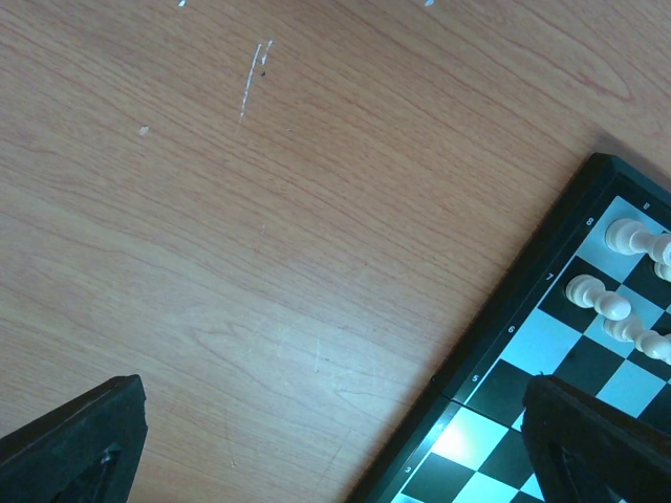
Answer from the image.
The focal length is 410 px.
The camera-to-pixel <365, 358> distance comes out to 9 in.
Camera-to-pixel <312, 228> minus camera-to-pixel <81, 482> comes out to 5 in.
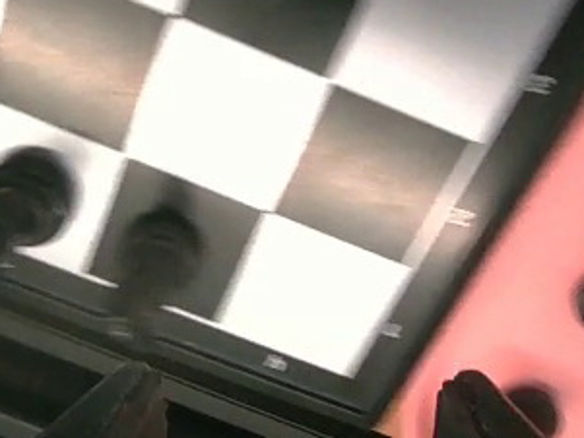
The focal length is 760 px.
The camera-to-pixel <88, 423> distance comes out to 3 in.
